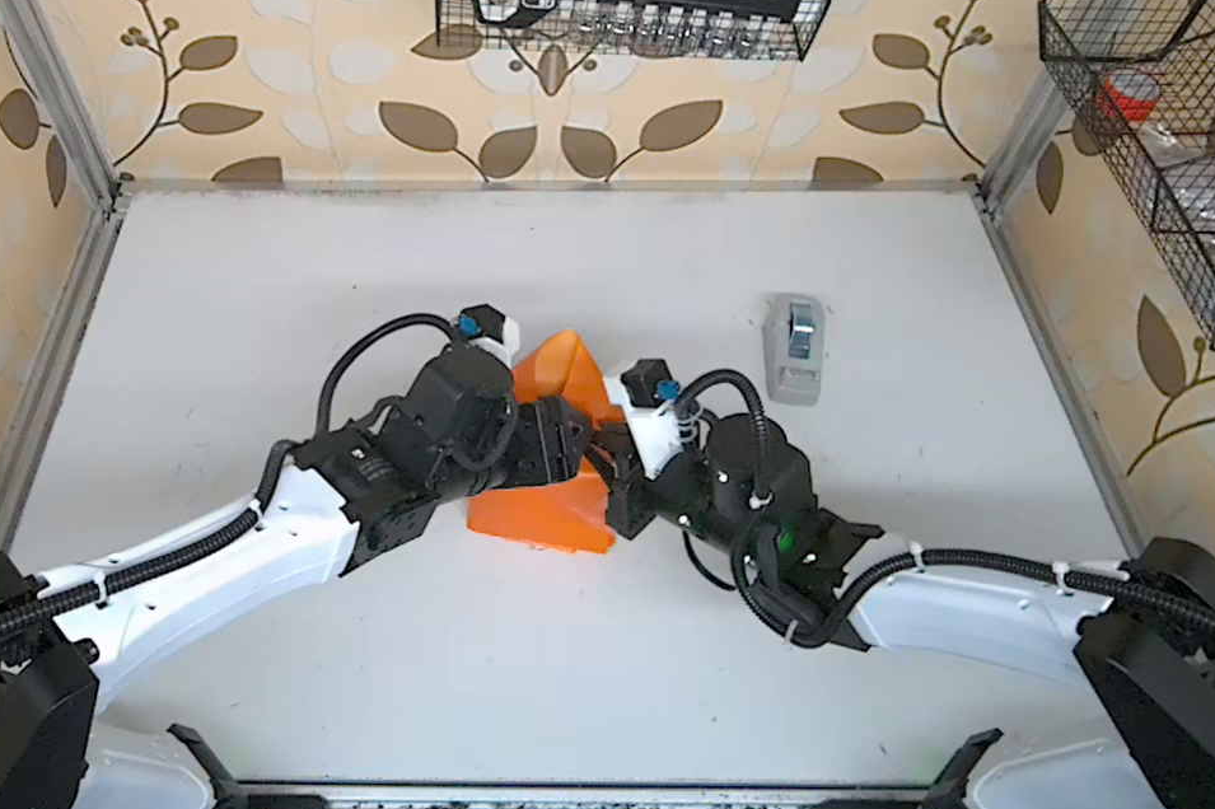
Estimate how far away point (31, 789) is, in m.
0.423
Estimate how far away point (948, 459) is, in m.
0.981
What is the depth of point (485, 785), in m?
0.782
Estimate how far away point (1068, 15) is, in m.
0.873
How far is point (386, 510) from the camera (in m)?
0.590
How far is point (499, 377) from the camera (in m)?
0.672
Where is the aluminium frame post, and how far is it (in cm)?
(103, 176), 124.1 cm
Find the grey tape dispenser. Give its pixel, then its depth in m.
(794, 323), 1.019 m
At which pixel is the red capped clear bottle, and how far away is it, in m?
(1135, 102), 0.898 m
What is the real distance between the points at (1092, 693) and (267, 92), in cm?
99.1
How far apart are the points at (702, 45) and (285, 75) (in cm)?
50.6
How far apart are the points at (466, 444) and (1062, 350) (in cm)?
85.1
